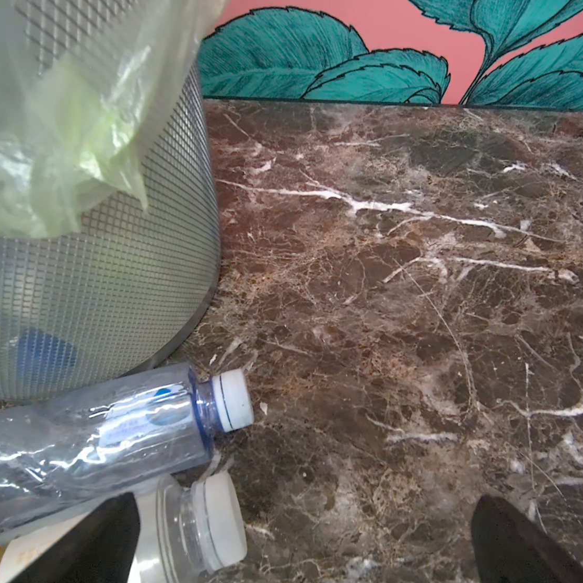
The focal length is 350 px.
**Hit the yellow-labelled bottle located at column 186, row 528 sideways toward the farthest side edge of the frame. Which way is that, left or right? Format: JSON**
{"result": "right"}

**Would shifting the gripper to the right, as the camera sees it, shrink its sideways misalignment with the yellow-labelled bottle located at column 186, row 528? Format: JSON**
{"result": "no"}

